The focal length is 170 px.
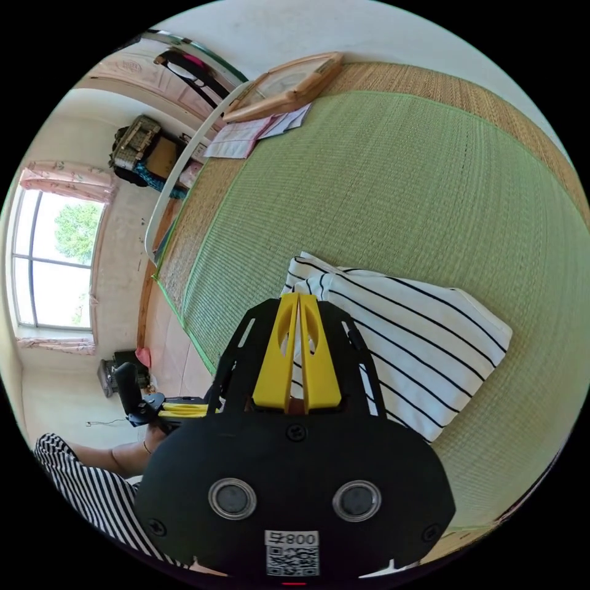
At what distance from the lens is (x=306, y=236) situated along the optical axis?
0.845 feet

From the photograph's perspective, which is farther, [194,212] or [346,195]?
[194,212]

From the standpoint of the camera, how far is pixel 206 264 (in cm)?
38.2

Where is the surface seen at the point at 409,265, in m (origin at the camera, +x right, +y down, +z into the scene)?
(0.138, -0.042, 0.184)

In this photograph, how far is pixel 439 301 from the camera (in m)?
0.159

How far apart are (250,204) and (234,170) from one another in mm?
178

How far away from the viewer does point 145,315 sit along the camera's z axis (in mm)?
2341

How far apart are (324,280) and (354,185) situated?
0.161 metres

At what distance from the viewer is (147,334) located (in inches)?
92.93

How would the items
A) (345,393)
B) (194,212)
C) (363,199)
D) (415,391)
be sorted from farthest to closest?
(194,212), (363,199), (415,391), (345,393)

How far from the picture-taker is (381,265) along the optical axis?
0.202 meters

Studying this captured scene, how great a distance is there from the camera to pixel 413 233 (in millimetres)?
181

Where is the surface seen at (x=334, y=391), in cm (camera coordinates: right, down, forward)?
(1.5, 3.7, 6.3)

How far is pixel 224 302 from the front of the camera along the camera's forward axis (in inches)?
13.38

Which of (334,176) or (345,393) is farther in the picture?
(334,176)

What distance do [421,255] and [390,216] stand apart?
0.067m

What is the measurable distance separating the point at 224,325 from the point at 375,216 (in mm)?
334

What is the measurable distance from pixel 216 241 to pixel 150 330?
307.7 centimetres

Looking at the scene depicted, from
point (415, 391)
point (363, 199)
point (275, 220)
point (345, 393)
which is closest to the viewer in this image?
point (345, 393)

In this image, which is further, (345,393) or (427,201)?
(427,201)

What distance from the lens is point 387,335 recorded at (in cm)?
18.1

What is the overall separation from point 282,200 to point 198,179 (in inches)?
18.40

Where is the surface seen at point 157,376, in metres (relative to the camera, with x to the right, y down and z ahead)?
(-2.360, 1.287, 2.150)
